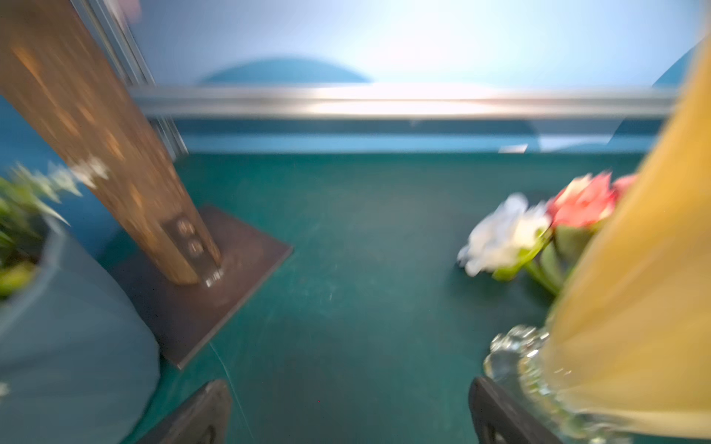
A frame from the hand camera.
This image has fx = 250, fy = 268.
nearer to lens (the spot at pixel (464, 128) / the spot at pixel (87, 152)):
the spot at pixel (87, 152)
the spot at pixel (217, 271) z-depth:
239 mm
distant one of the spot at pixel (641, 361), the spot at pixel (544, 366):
the spot at pixel (544, 366)
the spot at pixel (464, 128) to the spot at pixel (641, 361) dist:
365 mm
